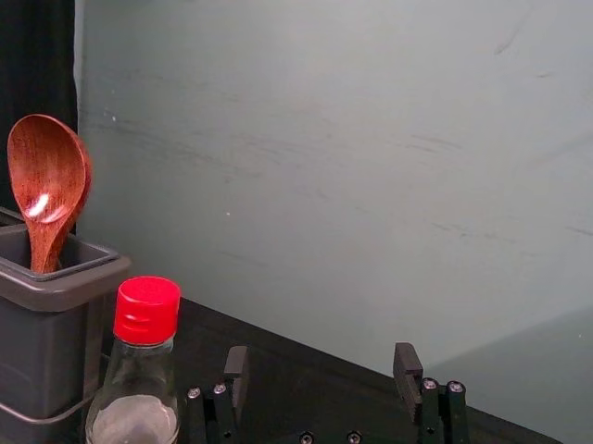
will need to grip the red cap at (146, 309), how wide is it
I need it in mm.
Around 30 millimetres

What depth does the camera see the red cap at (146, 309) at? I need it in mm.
Around 179 millimetres

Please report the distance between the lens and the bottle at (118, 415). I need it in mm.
Around 187 millimetres

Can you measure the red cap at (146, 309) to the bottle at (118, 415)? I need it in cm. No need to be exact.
Around 6 centimetres

